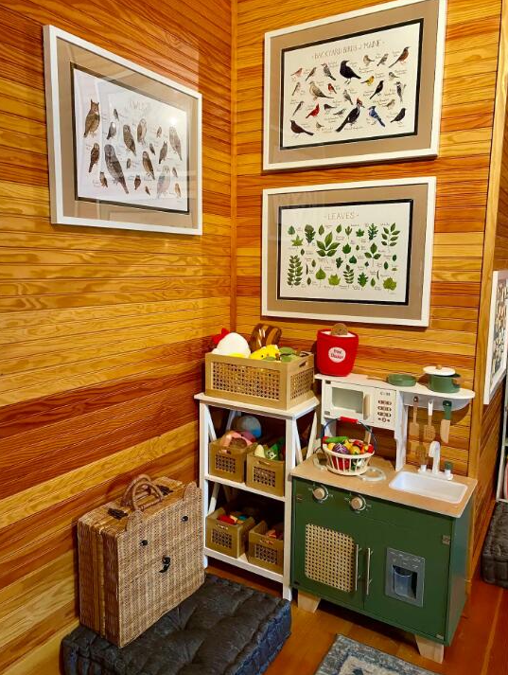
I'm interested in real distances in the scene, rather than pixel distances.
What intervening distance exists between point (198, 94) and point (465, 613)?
7.72ft

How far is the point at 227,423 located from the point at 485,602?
131 centimetres

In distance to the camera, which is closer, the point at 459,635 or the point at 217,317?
the point at 459,635

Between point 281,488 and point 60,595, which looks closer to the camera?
point 60,595

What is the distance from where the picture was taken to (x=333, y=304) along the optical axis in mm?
2256

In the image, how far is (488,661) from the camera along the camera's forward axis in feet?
5.86

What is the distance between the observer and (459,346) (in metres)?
2.01

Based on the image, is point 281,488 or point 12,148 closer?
point 12,148

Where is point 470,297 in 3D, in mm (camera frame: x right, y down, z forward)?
(823, -151, 1965)

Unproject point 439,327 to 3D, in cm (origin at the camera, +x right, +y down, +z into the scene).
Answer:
(73, -4, 204)

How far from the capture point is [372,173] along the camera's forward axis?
83.5 inches

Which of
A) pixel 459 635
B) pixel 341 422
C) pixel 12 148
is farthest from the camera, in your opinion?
pixel 341 422

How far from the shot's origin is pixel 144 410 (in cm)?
204

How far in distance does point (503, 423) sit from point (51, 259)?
7.93 ft

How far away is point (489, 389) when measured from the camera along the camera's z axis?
2070mm

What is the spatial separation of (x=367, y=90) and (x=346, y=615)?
2.08 meters

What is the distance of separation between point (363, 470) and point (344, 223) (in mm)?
1013

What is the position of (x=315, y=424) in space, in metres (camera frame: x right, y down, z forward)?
(0.27, 0.38, 2.24)

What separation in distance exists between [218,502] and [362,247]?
4.52ft

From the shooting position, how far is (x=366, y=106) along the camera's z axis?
208cm

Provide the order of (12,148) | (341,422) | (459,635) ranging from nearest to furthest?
1. (12,148)
2. (459,635)
3. (341,422)

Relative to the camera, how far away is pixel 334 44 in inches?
83.8

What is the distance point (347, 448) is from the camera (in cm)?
201
